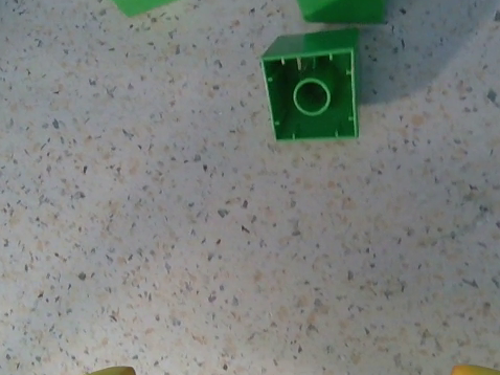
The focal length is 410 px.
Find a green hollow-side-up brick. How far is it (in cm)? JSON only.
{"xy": [332, 1], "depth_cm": 14.7}
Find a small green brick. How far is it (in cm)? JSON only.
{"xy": [311, 69], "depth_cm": 14.3}
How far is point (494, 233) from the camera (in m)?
0.143
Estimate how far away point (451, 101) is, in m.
0.151
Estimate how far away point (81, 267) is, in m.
0.180
